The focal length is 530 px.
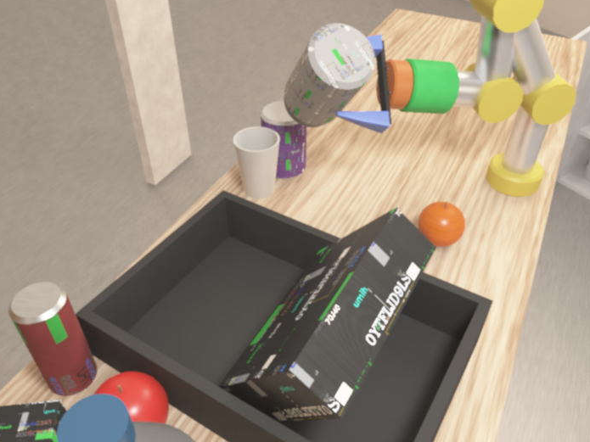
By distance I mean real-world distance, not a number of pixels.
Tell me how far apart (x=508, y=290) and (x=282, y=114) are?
16.58 inches

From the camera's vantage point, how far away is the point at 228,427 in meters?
0.524

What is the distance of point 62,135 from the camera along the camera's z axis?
2.544 metres

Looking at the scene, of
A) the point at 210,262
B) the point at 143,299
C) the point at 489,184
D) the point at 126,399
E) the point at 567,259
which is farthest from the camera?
the point at 567,259

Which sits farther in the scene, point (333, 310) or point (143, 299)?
point (143, 299)

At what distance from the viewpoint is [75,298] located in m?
1.779

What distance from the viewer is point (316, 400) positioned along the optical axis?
0.429 m

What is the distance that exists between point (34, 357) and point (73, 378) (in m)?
0.049

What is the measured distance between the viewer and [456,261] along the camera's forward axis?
74.5 centimetres

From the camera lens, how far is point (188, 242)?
695 mm

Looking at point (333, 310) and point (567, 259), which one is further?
point (567, 259)

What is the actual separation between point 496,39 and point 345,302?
1.432 feet

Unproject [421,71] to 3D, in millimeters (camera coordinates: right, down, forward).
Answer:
(167, -197, 702)

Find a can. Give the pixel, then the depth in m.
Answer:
(53, 338), 0.523 m

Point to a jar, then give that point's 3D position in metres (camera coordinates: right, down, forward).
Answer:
(328, 75), at (0.040, -0.171, 0.623)

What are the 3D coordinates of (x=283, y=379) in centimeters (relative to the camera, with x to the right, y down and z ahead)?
(-0.9, 13.0, 43.6)

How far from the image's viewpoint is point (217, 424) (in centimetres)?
53.6

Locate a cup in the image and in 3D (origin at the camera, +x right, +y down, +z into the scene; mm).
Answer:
(257,162), at (-56, -87, 795)

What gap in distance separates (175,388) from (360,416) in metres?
0.196

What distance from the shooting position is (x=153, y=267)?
65.0 centimetres
